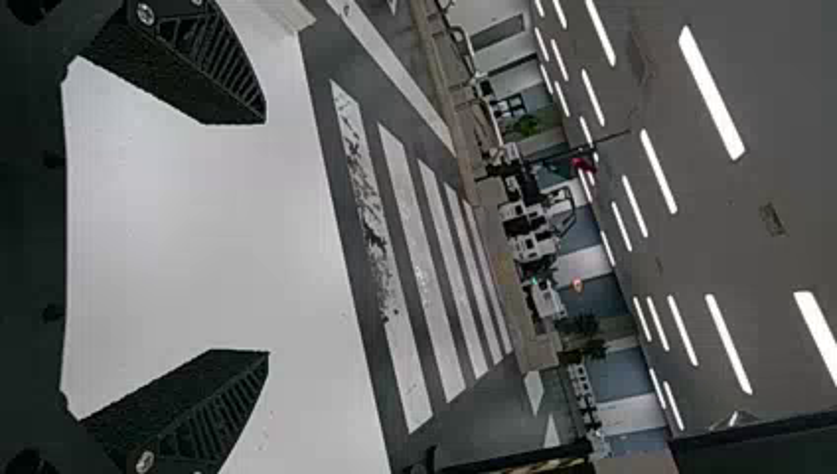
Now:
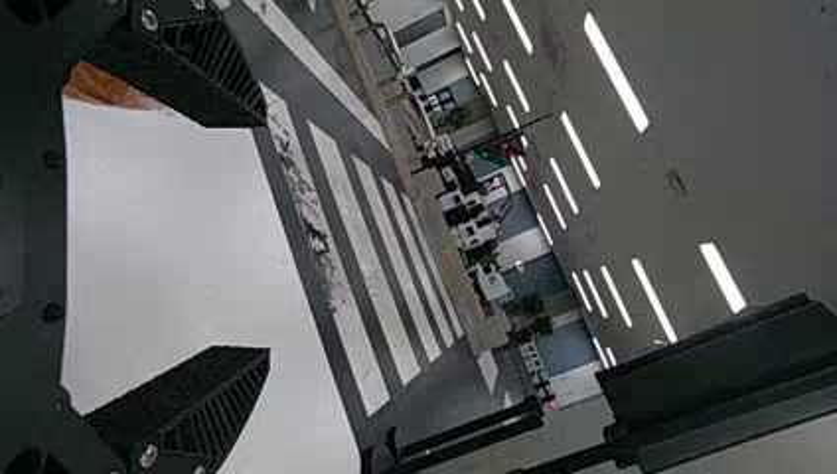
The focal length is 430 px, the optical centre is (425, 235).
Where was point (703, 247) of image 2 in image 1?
[798, 296]
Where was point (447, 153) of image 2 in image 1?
[512, 161]
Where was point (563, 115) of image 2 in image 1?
[643, 133]
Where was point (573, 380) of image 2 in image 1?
[622, 410]
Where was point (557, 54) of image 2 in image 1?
[644, 69]
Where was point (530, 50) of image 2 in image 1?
[612, 62]
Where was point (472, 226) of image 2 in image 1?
[532, 238]
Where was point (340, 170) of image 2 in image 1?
[405, 175]
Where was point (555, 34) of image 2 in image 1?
[645, 49]
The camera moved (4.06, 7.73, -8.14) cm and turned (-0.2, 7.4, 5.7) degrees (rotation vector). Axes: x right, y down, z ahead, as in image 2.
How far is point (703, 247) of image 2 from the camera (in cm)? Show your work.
In image 1: (798, 296)
Lens distortion: small
With the camera's turn undone = (798, 296) rotated by (0.2, -7.4, -5.7) degrees = (714, 258)
Shift in x = 714 - 703 = 11 px
Pixels from centre = 714 - 425 = 289 px
Depth = (focal length * move right - pixels from centre * move ahead) / shift = (430 * 4.06 - 289 * (-8.14)) / 11 = (1745.8 - (-2352.46)) / 11 = 4098.26 / 11 = 372.6 cm
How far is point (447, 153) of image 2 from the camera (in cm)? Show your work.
In image 1: (512, 161)
Lens distortion: small
With the camera's turn undone = (512, 161) rotated by (0.2, -7.4, -5.7) degrees = (448, 155)
Shift in y = 155 - 153 = 2 px, too small to triangulate
Estimated depth: about 942.9 cm
